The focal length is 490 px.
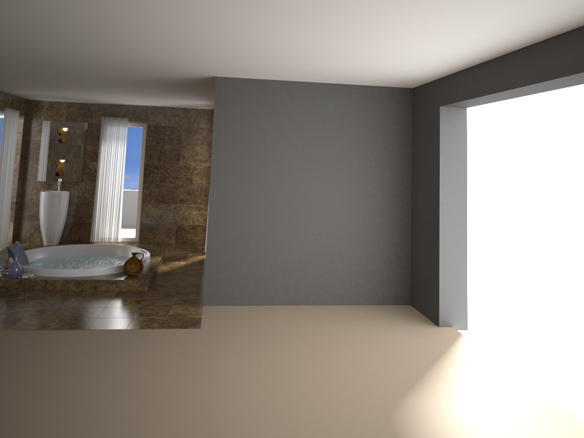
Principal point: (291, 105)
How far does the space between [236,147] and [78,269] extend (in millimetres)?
2436

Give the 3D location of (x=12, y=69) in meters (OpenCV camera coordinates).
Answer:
(-3.20, -0.41, 5.64)

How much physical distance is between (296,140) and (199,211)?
13.7ft

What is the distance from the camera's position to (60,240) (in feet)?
28.5

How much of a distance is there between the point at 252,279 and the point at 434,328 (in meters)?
1.93

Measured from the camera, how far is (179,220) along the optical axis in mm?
9024

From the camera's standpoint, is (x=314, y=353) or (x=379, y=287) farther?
(x=379, y=287)

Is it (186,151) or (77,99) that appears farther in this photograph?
(186,151)

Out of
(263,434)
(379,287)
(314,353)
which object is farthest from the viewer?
(379,287)

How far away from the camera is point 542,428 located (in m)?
3.04

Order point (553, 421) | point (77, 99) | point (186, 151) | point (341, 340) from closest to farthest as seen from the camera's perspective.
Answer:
1. point (553, 421)
2. point (341, 340)
3. point (77, 99)
4. point (186, 151)

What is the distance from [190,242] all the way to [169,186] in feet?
3.56

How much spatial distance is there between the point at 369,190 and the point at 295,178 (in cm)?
88

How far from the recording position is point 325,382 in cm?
355

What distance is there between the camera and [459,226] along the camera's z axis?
5.02 meters

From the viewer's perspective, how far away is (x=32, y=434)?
277 cm

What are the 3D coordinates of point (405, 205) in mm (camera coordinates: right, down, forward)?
(1317, 1163, 5733)

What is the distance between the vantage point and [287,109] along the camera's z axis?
18.5 feet

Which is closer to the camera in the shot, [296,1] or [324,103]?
[296,1]

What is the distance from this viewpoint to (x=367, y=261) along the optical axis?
5.60 metres

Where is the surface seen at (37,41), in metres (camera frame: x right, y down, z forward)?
(-2.14, -0.54, 4.14)

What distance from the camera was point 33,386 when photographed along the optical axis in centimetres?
334

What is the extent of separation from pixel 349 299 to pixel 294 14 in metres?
3.70
